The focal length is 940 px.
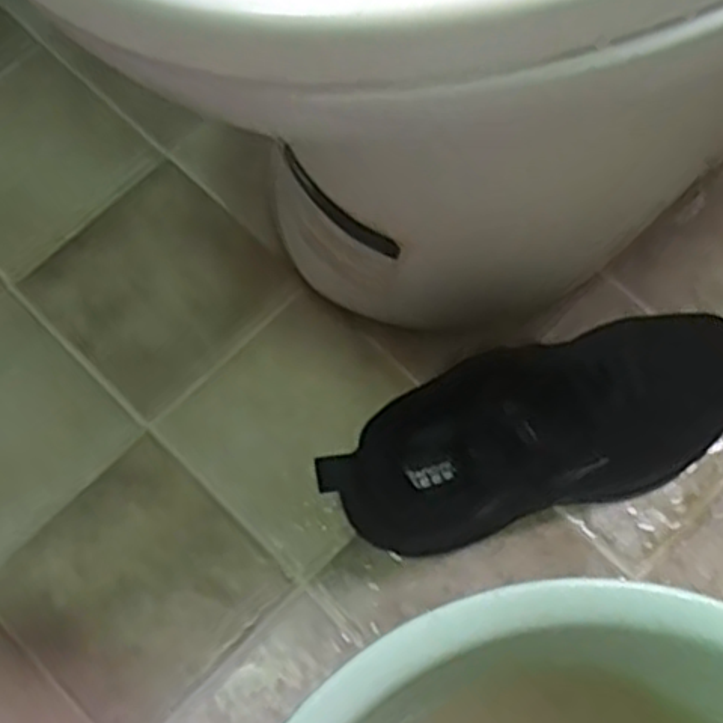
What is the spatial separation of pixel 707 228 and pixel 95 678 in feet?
1.745

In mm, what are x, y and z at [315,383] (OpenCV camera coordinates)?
(-32, 15, 655)

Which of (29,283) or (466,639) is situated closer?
(466,639)

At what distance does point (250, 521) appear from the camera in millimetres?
609

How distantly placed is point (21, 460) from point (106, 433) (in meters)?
0.059

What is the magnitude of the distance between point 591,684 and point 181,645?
251 millimetres

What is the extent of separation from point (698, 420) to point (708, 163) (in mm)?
202

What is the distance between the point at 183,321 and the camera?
26.54 inches

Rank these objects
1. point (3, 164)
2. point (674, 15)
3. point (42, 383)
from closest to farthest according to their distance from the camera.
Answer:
point (674, 15) → point (42, 383) → point (3, 164)

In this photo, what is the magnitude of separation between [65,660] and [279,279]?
11.60 inches

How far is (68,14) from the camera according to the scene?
26.8 centimetres

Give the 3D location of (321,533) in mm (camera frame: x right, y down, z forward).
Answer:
(-26, 113, 610)

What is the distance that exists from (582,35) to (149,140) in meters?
0.542

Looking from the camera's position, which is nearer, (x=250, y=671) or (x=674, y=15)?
(x=674, y=15)

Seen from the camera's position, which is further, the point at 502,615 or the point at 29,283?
the point at 29,283

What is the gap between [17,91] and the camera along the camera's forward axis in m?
0.771

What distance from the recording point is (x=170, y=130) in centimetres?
73.0

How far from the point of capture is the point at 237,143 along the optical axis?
0.718 meters

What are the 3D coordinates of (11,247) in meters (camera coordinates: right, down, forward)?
(-0.277, -0.090, 0.739)

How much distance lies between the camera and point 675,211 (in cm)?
69.5

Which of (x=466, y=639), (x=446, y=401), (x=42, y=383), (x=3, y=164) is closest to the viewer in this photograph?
(x=466, y=639)

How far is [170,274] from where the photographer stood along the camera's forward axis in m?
0.684

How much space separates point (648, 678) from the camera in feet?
1.740
